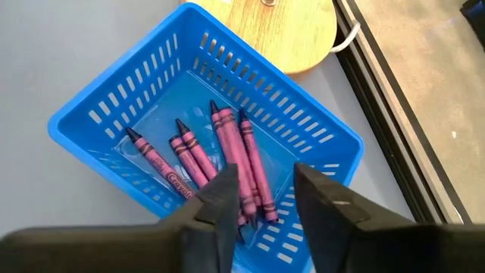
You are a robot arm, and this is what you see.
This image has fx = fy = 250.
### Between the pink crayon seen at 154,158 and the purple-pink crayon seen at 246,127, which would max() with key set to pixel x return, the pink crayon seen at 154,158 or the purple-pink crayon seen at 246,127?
the purple-pink crayon

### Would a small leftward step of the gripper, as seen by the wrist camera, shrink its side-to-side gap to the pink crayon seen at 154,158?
yes

